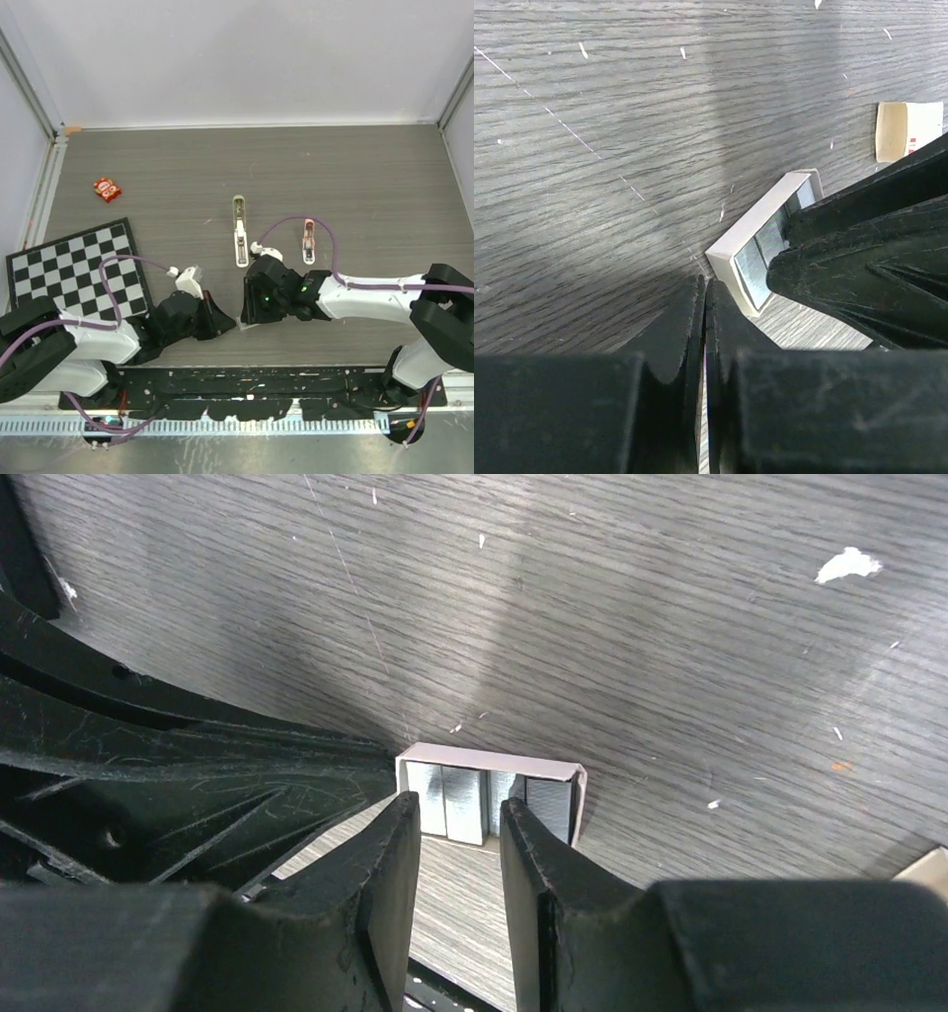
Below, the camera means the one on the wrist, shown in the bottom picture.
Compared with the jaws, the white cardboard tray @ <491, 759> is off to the right.
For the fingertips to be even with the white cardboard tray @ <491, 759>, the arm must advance 1.3 centimeters.
